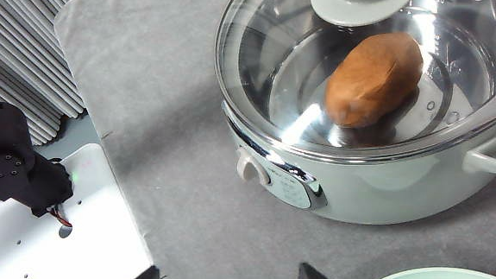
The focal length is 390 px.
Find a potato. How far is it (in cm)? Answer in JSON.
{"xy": [378, 74], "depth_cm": 30.5}
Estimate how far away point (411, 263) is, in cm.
33.6
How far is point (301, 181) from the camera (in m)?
0.291
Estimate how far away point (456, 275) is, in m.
0.300
